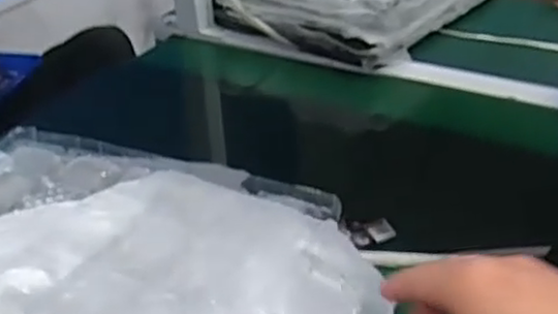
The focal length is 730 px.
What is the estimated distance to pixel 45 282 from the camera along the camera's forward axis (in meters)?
0.47

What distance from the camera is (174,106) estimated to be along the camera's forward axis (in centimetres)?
107.2

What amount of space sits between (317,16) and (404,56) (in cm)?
11.9

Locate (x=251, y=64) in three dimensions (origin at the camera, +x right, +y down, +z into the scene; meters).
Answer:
(-0.038, -0.129, 1.012)

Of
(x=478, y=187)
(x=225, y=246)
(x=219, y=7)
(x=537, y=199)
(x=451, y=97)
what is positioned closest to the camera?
(x=225, y=246)

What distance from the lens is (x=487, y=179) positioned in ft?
4.91

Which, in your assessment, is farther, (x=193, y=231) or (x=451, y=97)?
(x=451, y=97)

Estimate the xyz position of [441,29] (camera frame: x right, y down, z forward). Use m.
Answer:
(0.217, -0.170, 0.970)

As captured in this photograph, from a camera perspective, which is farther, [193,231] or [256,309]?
[193,231]

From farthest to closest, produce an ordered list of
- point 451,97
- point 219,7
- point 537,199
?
point 537,199 > point 219,7 > point 451,97

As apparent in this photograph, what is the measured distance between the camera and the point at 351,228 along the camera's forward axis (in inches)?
25.01

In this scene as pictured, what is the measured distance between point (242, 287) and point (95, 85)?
672 millimetres

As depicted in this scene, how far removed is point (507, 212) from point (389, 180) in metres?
0.35

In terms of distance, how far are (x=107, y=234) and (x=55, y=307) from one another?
0.07 meters

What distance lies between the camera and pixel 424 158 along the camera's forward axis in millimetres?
1647

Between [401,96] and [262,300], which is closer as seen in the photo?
[262,300]

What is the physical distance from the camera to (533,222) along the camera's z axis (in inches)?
54.94

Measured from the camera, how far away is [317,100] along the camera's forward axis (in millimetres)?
978

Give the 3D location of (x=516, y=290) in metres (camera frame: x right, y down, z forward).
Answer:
(0.104, 0.059, 0.325)

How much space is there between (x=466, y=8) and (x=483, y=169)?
1.899 ft

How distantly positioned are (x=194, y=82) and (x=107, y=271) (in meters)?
0.61

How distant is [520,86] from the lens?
34.04 inches

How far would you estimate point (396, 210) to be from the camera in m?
1.76
